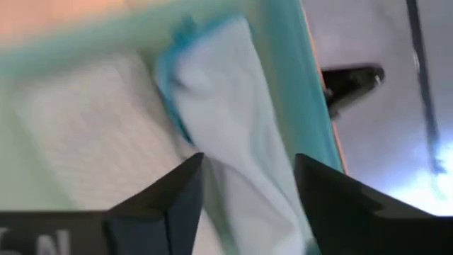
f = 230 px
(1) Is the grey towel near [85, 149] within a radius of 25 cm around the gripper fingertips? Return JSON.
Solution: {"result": true}
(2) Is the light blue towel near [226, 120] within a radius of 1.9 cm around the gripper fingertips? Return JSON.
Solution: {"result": false}
